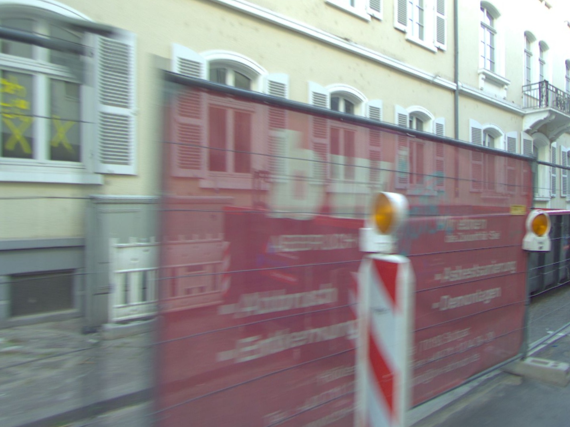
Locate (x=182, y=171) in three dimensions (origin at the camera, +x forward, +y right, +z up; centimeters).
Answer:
(168, -43, 17)

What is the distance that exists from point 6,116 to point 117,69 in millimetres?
10632

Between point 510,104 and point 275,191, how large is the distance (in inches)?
572

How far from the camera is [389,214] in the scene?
2.38 m

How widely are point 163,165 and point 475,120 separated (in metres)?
12.5

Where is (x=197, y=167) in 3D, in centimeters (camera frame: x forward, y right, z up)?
(143, -31, 16)

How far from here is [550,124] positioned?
15878 millimetres

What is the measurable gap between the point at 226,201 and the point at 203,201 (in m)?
0.11

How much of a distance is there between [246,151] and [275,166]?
15 centimetres

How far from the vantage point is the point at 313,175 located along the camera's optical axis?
76.1 inches

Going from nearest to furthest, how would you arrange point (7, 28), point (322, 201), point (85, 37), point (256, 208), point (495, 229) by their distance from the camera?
point (7, 28) < point (85, 37) < point (256, 208) < point (322, 201) < point (495, 229)

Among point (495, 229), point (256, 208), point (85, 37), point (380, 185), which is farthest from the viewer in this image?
point (495, 229)

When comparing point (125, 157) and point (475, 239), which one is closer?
point (125, 157)

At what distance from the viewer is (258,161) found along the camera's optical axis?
1.72 meters

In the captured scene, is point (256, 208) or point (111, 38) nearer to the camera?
point (111, 38)

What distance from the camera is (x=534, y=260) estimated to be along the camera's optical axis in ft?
19.5

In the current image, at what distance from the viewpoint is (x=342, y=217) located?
2072 millimetres

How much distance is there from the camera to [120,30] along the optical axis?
1.46 meters

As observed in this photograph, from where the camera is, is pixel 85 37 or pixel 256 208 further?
pixel 256 208

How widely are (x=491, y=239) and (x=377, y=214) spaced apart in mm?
1509

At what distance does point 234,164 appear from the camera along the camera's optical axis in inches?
63.7

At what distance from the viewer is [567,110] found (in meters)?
14.4

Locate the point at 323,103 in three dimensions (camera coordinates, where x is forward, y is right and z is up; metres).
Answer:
(1.85, 0.18, 0.50)
